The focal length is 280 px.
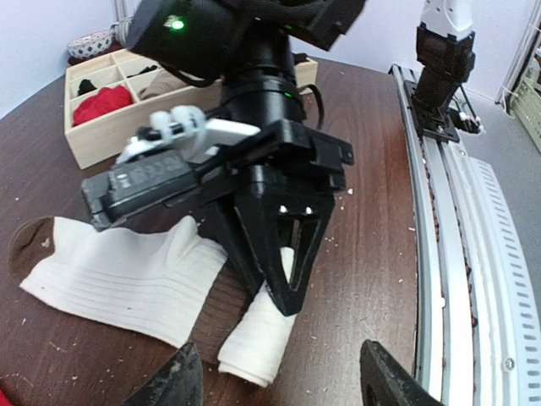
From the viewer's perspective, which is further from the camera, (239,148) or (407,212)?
(407,212)

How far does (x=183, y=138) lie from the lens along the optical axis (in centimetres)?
12.3

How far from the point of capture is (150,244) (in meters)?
0.203

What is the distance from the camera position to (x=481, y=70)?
0.483m

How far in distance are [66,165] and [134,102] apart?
11.1 centimetres

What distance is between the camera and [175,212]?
0.766 ft

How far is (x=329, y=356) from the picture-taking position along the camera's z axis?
0.540 feet

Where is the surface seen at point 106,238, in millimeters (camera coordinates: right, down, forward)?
(-139, 22, 201)

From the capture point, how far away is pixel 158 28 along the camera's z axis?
118mm

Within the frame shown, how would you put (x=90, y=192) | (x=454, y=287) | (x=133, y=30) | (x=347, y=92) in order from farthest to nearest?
(x=347, y=92)
(x=454, y=287)
(x=133, y=30)
(x=90, y=192)

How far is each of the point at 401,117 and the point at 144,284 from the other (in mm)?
396

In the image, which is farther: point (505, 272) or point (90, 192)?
point (505, 272)

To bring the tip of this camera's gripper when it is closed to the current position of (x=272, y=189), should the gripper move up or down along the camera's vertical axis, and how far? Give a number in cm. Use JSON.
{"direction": "up", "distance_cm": 6.3}

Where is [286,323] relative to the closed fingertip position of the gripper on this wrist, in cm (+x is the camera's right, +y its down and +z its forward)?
(0.4, 1.3, 6.4)

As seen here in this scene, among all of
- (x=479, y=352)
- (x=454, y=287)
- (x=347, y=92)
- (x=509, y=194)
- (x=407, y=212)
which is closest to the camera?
(x=479, y=352)

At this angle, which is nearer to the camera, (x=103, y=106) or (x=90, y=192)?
(x=90, y=192)

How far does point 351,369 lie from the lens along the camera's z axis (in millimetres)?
159

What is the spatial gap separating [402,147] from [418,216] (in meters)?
0.110

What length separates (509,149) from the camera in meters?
0.365

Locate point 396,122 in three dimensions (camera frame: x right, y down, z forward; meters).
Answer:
(0.168, -0.126, 0.369)

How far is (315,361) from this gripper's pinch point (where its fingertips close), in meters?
0.084

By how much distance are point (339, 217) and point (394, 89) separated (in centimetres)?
34.8

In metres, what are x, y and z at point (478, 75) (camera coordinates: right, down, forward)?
(0.463, -0.312, 0.493)

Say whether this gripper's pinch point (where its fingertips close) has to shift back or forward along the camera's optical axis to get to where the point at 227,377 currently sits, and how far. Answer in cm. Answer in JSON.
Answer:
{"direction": "forward", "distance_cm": 5.8}

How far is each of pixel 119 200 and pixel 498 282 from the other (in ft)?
0.949

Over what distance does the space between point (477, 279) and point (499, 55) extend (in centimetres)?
57.6

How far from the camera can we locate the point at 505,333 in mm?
167
